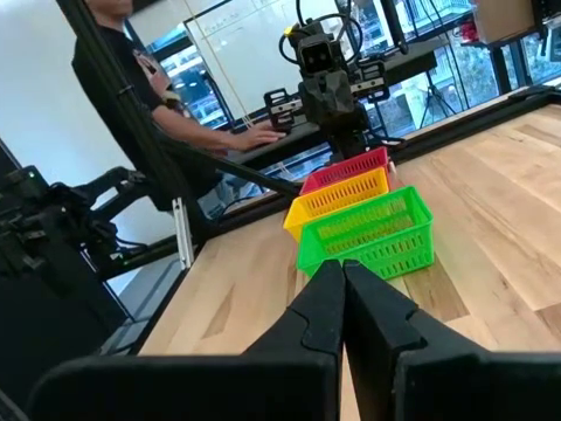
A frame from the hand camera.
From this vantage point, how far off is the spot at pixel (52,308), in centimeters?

228.7 centimeters

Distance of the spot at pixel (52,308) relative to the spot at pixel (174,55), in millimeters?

2359 millimeters

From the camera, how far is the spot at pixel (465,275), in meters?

0.360 meters

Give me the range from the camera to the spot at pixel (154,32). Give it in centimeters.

346.6 centimeters

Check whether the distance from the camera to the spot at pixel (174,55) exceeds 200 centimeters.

yes

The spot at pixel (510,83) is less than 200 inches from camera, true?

yes

